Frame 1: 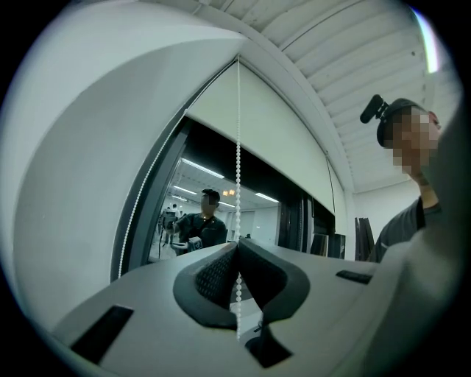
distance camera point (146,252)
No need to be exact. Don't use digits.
Twenty-three centimetres.

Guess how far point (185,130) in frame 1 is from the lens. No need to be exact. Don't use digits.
Thirty-four centimetres.

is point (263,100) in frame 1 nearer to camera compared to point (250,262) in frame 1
No.

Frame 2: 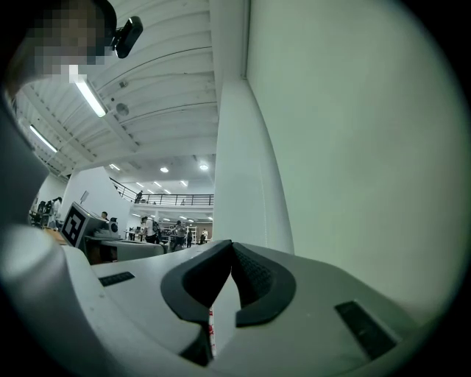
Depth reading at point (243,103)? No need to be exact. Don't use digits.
Fifty-four centimetres.

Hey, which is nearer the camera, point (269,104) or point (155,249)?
Point (155,249).

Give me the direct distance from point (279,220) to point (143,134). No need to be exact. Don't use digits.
Two hundred thirty-three centimetres.

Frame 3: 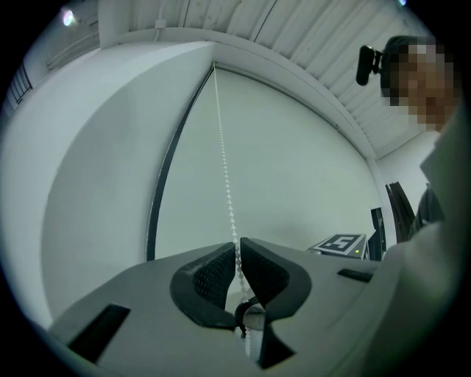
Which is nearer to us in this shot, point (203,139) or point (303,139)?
Point (203,139).

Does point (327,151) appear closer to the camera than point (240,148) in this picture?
No.

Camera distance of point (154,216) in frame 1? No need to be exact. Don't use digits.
Twenty-six centimetres.

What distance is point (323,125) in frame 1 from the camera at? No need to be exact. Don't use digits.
One hundred four centimetres.

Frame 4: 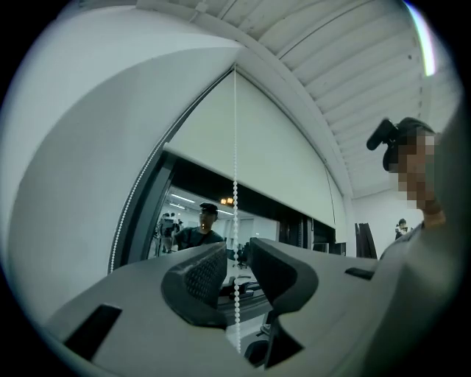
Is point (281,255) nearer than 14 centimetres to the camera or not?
Yes.

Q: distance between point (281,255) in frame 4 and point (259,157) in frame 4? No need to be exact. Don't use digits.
Forty-three centimetres.

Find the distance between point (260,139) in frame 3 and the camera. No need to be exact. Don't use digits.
Forty-one centimetres.

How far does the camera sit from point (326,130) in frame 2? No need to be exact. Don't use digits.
Fourteen centimetres.

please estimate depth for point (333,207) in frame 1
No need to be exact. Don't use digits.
One hundred three centimetres.

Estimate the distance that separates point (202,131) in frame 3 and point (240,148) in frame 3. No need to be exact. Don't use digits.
Fourteen centimetres.

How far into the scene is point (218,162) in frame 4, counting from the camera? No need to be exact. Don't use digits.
Thirty-three centimetres.

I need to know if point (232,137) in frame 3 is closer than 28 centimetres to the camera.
No.

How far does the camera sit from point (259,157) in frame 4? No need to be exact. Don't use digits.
Forty-five centimetres.

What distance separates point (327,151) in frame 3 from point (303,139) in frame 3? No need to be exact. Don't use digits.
Twenty-six centimetres.

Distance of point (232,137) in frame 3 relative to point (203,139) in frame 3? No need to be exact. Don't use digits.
Ten centimetres.

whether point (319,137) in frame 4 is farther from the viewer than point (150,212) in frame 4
Yes.

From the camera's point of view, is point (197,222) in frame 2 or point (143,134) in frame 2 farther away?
Point (197,222) in frame 2.

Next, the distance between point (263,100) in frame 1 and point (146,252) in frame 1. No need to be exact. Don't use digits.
Ninety-three centimetres.

